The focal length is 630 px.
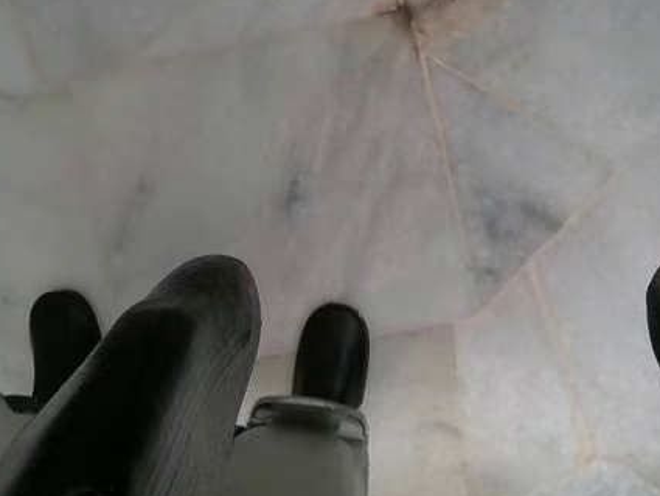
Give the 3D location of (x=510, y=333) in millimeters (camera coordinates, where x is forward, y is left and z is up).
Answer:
(633, -184, -88)

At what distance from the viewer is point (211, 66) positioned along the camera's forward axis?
663 mm

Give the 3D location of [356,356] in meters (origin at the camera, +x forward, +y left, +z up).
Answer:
(0.635, -0.027, -0.111)

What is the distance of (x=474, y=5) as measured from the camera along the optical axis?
0.632 metres

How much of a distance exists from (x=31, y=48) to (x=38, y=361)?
33.4 centimetres

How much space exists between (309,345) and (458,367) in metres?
0.155

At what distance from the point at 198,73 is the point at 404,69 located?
218 millimetres

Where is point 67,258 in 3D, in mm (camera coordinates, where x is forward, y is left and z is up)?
(683, 281, -12)

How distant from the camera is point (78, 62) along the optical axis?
67.7cm

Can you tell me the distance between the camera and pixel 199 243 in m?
0.668

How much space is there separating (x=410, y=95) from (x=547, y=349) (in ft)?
0.967

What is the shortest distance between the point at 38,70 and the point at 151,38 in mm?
129

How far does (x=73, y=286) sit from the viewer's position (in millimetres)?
683

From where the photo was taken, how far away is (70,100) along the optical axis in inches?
26.74

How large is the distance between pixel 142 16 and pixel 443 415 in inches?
20.72

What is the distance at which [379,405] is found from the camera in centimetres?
65.0

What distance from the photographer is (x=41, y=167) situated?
68.4 cm

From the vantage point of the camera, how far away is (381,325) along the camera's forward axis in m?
0.649
